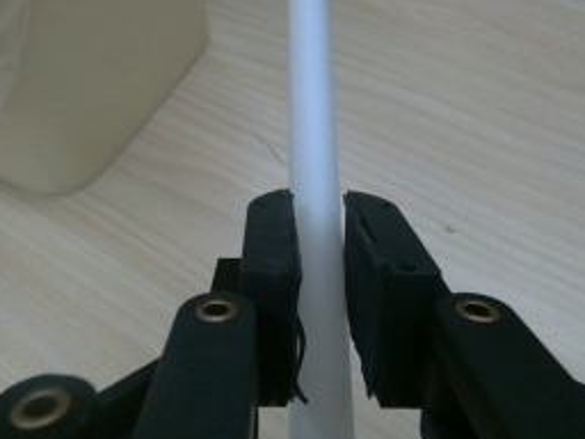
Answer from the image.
**Let me know the depth of the white stick at (316, 140).**
11.4 cm

**Give me the direct distance from the white stick at (316, 140) to the bin at (53, 62).**
11.7 cm

**Distance of pixel (497, 213) from the lens?**
22.1 cm

**what depth is pixel (430, 362) at**
7.7 cm

**Along the optical axis, what's the offset from the bin at (53, 62) to pixel (209, 28)?**
10.8 cm

